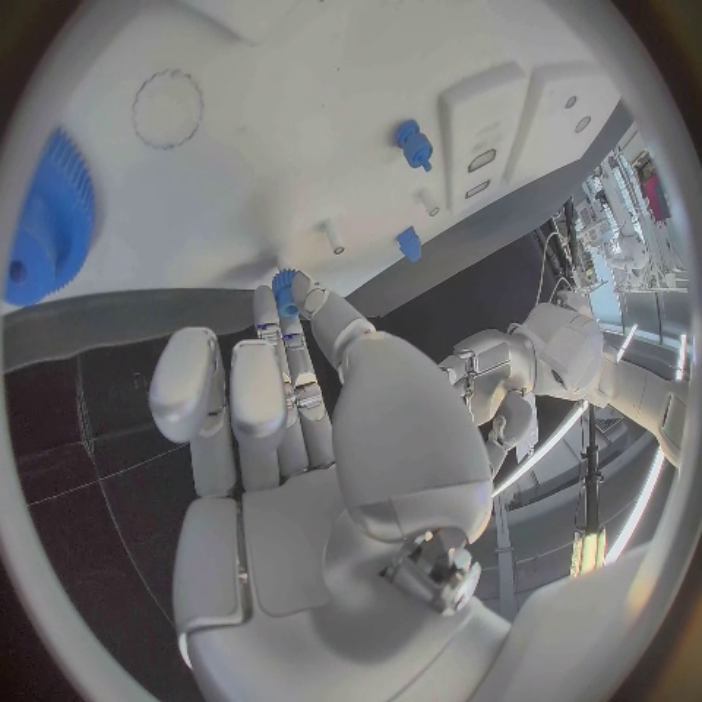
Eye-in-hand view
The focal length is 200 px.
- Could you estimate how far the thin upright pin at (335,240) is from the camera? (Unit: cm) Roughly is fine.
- 12cm.
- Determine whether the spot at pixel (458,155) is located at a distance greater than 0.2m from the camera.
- No.
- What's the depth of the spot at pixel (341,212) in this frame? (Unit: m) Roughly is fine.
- 0.12m.
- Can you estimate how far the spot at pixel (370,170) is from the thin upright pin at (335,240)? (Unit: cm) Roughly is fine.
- 4cm.
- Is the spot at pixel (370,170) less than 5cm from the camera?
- No.
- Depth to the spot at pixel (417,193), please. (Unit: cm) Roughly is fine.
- 13cm.
